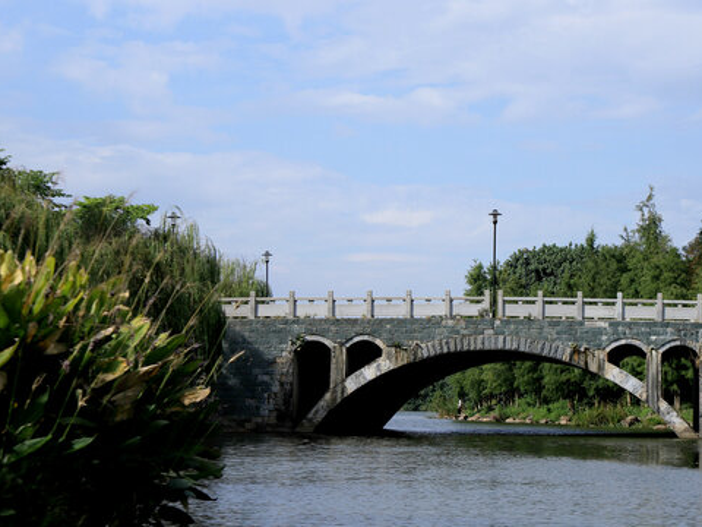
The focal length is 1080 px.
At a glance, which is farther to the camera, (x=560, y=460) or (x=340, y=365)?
(x=340, y=365)

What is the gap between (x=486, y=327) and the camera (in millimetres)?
42437

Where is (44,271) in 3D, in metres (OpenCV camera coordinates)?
(-2.57, 0.07, 9.16)

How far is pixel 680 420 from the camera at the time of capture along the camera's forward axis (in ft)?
137

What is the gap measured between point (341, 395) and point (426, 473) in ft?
62.9

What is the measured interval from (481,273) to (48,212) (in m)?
62.5

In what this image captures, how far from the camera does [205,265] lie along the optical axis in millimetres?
32871

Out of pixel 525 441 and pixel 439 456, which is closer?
pixel 439 456

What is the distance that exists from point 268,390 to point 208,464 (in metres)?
34.9

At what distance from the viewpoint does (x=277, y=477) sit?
74.1 ft

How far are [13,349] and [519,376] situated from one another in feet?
194

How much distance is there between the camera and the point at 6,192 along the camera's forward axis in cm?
1945

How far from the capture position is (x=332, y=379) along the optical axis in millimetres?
44008

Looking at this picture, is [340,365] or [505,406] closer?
[340,365]

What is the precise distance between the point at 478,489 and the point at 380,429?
3086 centimetres

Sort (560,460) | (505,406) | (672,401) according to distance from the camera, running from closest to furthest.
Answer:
(560,460) → (672,401) → (505,406)

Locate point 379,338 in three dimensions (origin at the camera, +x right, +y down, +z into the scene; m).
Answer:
(1.16, 3.05, 43.58)

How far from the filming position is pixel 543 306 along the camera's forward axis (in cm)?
4240

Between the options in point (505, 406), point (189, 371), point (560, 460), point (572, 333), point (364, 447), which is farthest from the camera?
point (505, 406)

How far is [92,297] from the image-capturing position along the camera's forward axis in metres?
9.63

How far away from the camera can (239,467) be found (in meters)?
25.0

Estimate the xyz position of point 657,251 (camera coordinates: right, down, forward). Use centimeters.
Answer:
(1931, -78, 6712)

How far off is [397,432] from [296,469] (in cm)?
2366
